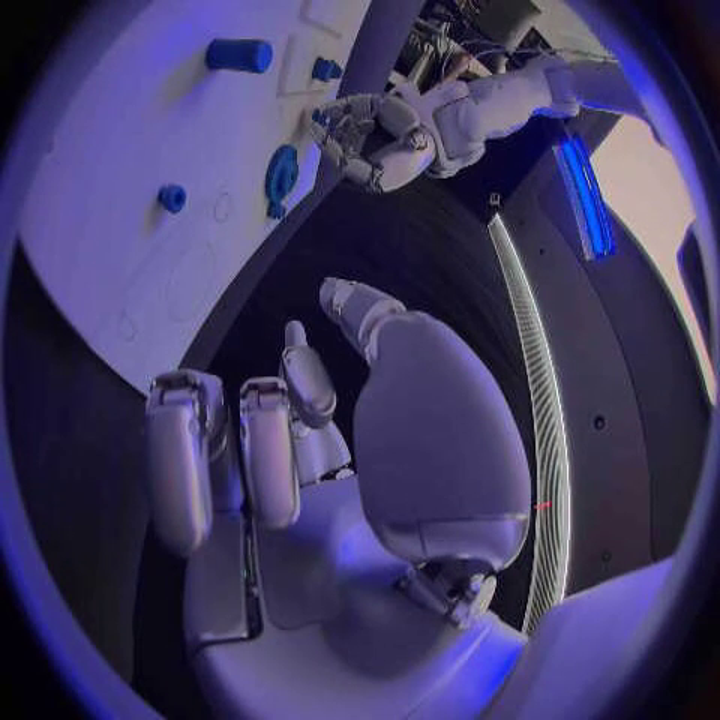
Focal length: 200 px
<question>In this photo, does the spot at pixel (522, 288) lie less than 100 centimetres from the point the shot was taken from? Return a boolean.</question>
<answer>false</answer>
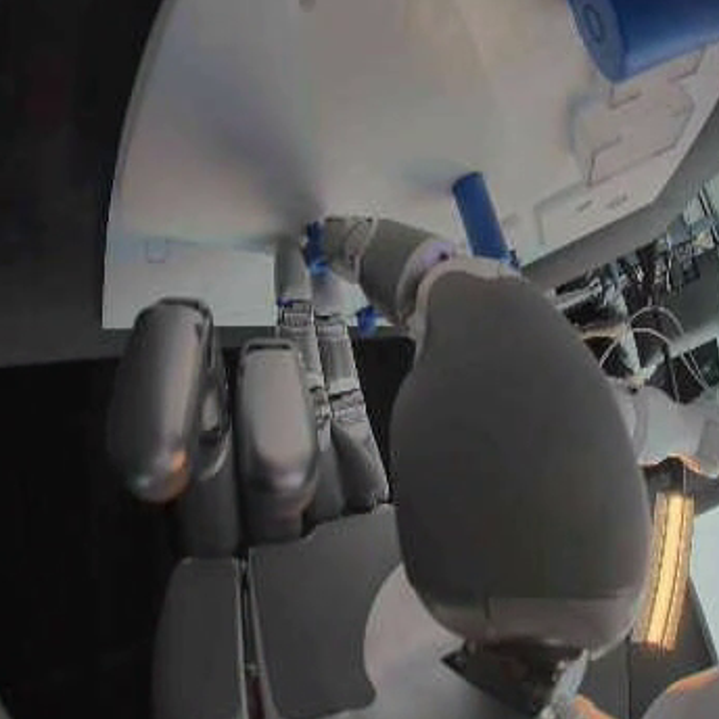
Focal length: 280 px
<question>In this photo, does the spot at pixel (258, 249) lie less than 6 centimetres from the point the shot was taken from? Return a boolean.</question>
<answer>false</answer>
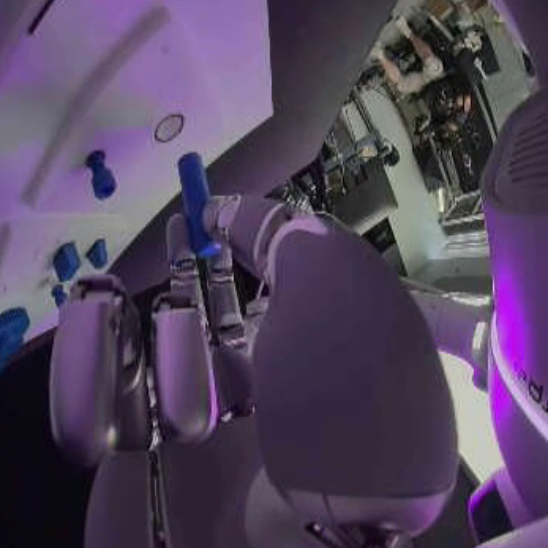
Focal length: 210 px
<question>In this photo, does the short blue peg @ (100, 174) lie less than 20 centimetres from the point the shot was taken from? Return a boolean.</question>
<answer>true</answer>
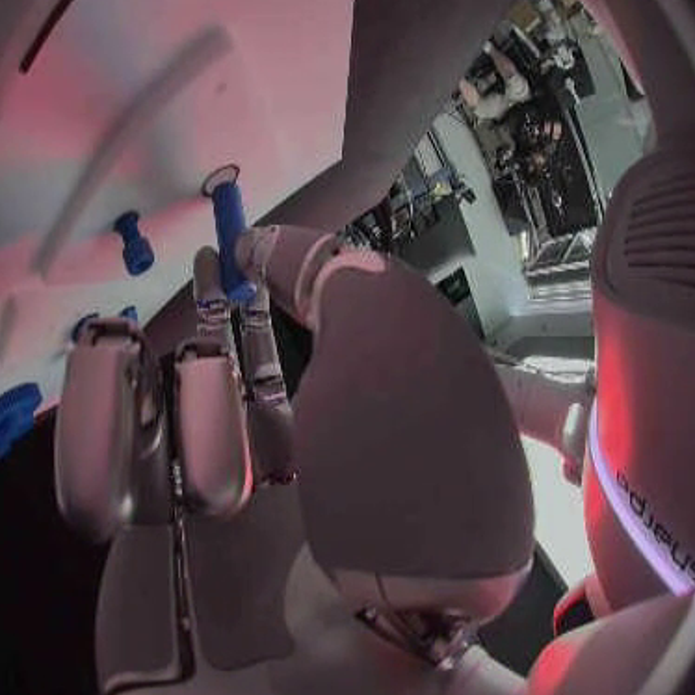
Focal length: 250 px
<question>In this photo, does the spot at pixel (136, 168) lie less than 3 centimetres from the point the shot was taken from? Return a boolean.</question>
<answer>false</answer>
